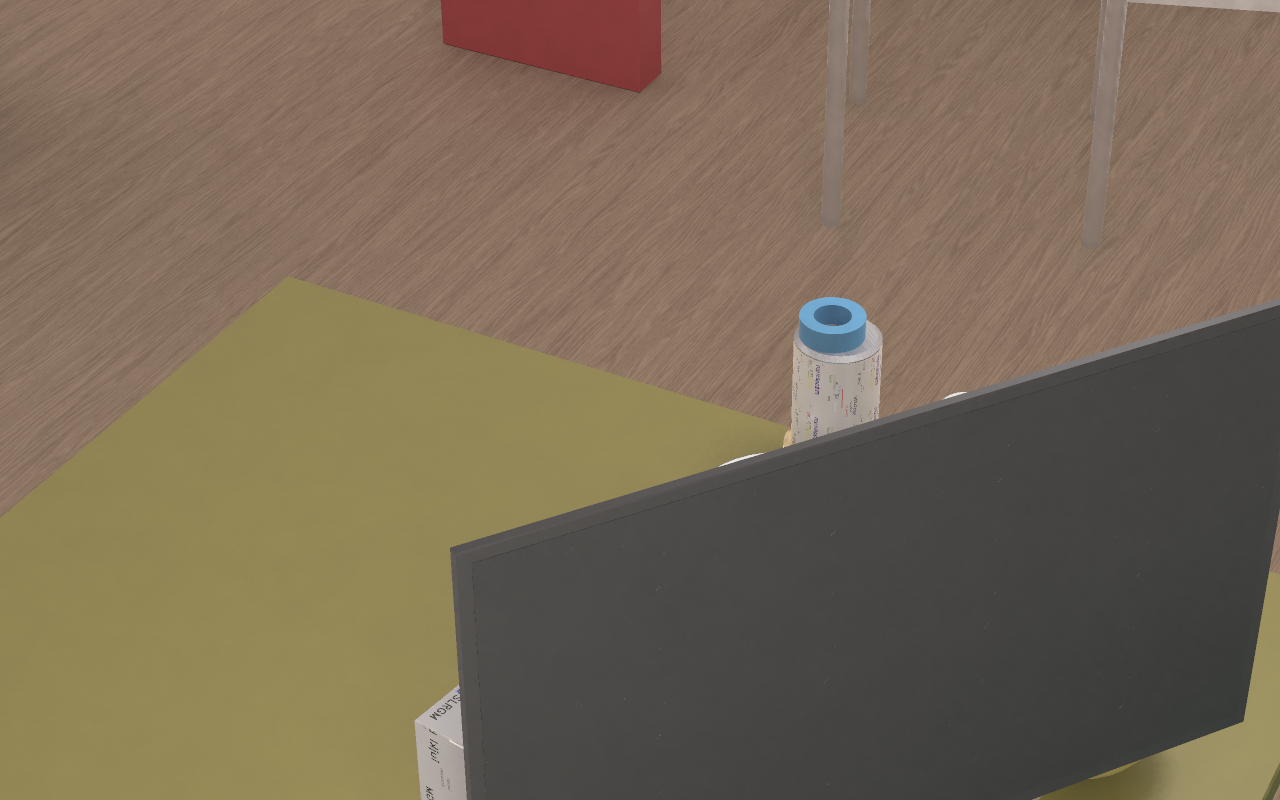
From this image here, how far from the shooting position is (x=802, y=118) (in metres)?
4.046

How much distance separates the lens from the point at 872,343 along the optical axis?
213.0 centimetres

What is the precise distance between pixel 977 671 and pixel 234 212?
7.817 ft

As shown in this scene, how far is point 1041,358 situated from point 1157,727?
1.773 metres

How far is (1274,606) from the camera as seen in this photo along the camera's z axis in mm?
2075

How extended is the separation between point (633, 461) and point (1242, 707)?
64.2 cm

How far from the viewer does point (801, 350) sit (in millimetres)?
2129

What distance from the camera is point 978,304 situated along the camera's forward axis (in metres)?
3.607

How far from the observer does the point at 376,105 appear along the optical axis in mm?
4094

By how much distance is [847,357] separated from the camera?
6.941 ft

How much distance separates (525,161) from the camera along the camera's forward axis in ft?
12.941

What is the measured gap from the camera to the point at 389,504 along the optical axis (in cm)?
219.6

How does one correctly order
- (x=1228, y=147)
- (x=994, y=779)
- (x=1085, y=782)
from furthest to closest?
(x=1228, y=147)
(x=1085, y=782)
(x=994, y=779)

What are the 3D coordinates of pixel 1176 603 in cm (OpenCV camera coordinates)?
(35.4, 13.4, 169.3)

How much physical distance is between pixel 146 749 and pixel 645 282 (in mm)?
1806

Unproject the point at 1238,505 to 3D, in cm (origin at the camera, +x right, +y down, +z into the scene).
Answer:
(38.9, 6.8, 166.7)

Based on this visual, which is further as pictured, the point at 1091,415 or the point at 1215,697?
the point at 1215,697

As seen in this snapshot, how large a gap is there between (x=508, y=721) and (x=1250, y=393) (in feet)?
1.690

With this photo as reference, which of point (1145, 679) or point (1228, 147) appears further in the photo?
point (1228, 147)

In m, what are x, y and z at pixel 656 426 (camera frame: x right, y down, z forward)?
(0.015, 0.024, 2.285)

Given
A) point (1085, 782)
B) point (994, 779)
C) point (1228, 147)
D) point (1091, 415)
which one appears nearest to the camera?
point (1091, 415)

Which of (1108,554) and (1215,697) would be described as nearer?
(1108,554)

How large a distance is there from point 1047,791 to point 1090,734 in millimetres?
50
